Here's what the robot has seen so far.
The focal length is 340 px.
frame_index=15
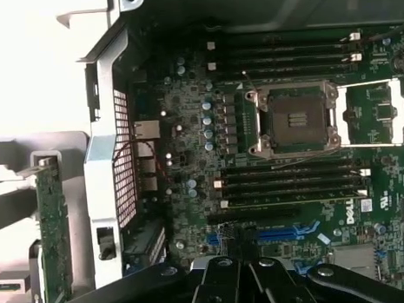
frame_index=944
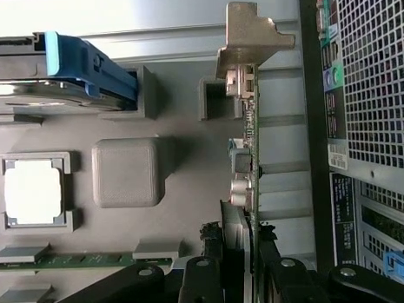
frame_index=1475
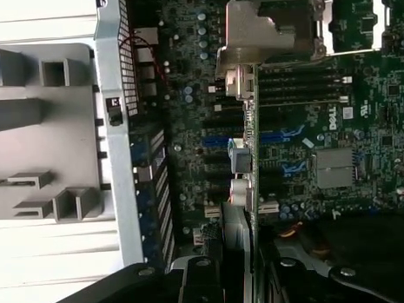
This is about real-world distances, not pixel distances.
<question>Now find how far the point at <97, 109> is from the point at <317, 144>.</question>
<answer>roughly 261 millimeters</answer>
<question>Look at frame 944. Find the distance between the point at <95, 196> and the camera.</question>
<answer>roughly 148 millimeters</answer>
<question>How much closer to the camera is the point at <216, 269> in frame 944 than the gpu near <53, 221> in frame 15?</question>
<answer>221 millimeters</answer>
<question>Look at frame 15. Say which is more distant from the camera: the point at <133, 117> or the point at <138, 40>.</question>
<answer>the point at <133, 117></answer>
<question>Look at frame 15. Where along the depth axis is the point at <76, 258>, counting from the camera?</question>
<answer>roughly 380 millimeters</answer>
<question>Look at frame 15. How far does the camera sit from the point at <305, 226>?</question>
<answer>roughly 352 millimeters</answer>
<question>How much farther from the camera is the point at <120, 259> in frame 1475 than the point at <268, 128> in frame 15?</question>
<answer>96 millimeters</answer>
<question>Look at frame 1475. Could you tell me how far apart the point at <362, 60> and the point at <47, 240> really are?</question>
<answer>roughly 437 millimeters</answer>
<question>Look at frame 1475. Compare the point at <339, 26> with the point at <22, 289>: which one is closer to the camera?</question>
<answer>the point at <339, 26></answer>
